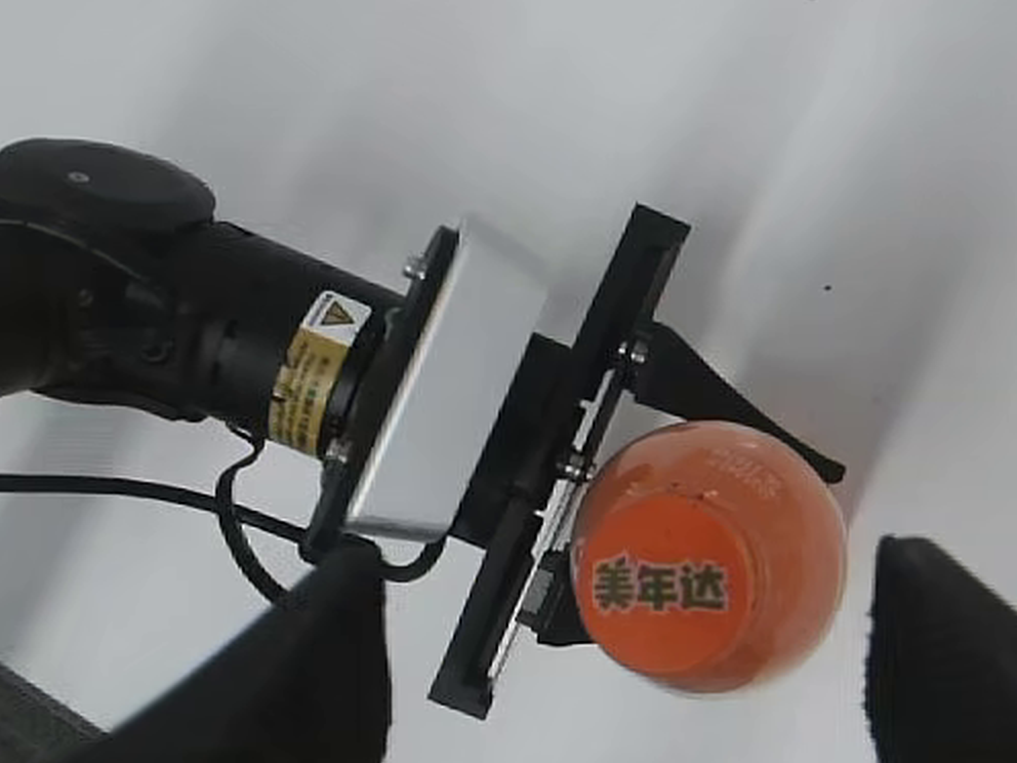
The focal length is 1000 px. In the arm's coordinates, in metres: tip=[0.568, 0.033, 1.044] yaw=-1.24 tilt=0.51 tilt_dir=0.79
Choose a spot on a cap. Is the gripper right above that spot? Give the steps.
Cap: at (673, 581)
Spot straight below the gripper: (689, 574)
Offset right in the image ≈ -0.003 m
Offset up in the image ≈ -0.001 m
Image right, in the arm's axes = (cos(yaw), sin(yaw)) = (cos(-1.24), sin(-1.24)) = (0.325, -0.946)
Image up, in the arm's axes = (-sin(yaw), cos(yaw)) = (0.946, 0.325)
Move = offset right * image right + offset up * image up = -0.003 * (0.325, -0.946) + (-0.001) * (0.946, 0.325) = (-0.002, 0.003) m
New position = tip + move = (0.568, 0.033) + (-0.002, 0.003) = (0.566, 0.036) m
Length of the move = sqrt((-0.002)^2 + 0.003^2) = 0.004 m
Lined up (within 0.02 m)? 0.004 < 0.02, so yes
